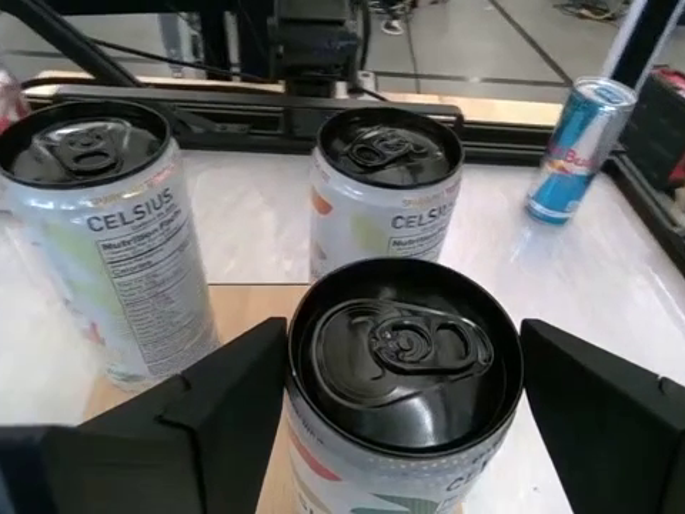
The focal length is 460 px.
Prompt: Lowering the maximum range of a depth filter until one of the black-topped can located at column 89, row 162 or the dark-topped can located at column 406, row 371 is dropped, which goes first?
A. the black-topped can B. the dark-topped can
Response: A

Prompt: With x increasing to the right across the image, is the x-coordinate of the dark-topped can located at column 406, row 371 less than that of the blue-tabbed can located at column 602, row 99?
A. yes B. no
Response: A

Prompt: A curtain drawn across the picture starting from the right side would cover which first, the blue-tabbed can located at column 602, row 99 or the black-topped can located at column 89, row 162?
A. the blue-tabbed can B. the black-topped can
Response: A

Prompt: To make the dark-topped can located at column 406, row 371 as far from the camera as the black-topped can located at column 89, row 162, which way would the dark-topped can located at column 406, row 371 need to move, away from the camera or toward the camera?
A. away from the camera B. toward the camera
Response: A

Prompt: To set a block down between the black-topped can located at column 89, row 162 and the dark-topped can located at column 406, row 371 in the image, which side of the dark-topped can located at column 406, row 371 should it go on, left or right?
A. right B. left
Response: B

